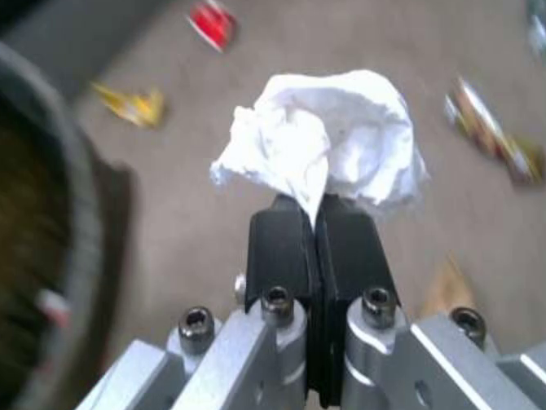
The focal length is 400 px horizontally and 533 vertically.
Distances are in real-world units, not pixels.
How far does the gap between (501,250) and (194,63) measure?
85.8cm

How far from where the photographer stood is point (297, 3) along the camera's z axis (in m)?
1.237

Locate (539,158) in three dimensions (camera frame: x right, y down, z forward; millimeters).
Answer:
(496, -65, 737)

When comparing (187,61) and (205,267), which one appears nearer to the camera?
(205,267)

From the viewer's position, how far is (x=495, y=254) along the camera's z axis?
677mm

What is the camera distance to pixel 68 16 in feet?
3.360

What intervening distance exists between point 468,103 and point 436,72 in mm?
121

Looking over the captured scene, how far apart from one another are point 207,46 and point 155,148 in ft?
1.085

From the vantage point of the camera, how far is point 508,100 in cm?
85.8

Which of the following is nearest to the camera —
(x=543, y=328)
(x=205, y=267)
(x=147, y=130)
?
(x=543, y=328)

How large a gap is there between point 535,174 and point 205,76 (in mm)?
803

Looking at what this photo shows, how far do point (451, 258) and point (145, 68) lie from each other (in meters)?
0.916

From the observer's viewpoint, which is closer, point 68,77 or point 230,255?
point 230,255

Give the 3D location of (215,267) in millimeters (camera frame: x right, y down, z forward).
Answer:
(-112, 92, 775)

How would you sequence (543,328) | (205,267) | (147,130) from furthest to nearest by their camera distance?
1. (147,130)
2. (205,267)
3. (543,328)

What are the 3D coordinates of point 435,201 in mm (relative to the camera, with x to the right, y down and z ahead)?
(309, -5, 757)

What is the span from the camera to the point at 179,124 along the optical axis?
102.3 centimetres

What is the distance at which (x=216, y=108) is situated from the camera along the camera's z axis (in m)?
1.031

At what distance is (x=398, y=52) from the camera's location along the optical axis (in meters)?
1.021

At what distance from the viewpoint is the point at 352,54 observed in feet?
3.468

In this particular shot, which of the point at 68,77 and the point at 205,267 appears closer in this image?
the point at 205,267

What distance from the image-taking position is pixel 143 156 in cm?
98.6

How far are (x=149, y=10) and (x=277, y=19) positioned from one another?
39.7 cm
